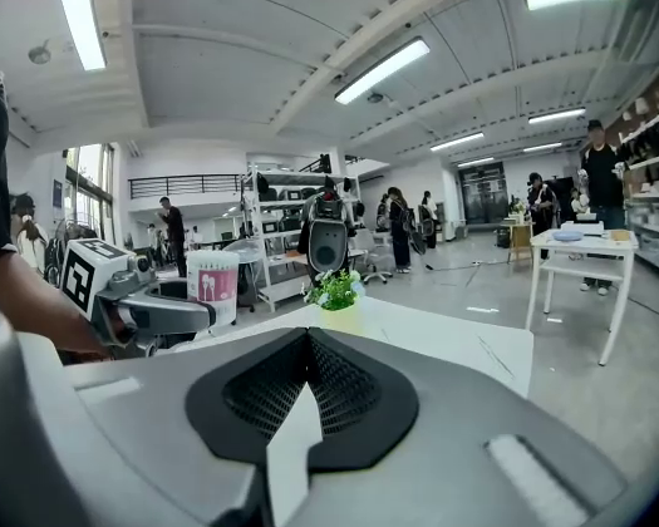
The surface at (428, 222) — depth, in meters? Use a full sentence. Relative to the camera, the surface at (428, 222) sits at a depth of 4.57 metres.
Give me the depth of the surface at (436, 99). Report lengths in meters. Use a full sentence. From the viewpoint of this photo, the surface at (436, 99) is 2.22 metres away.
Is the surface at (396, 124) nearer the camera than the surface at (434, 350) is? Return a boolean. False
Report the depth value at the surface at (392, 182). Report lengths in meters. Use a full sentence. The estimated depth of the surface at (392, 182) from the camera is 5.21 metres.
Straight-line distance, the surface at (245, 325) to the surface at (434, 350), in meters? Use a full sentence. From the surface at (245, 325) to the surface at (434, 350) it is 2.15 metres.
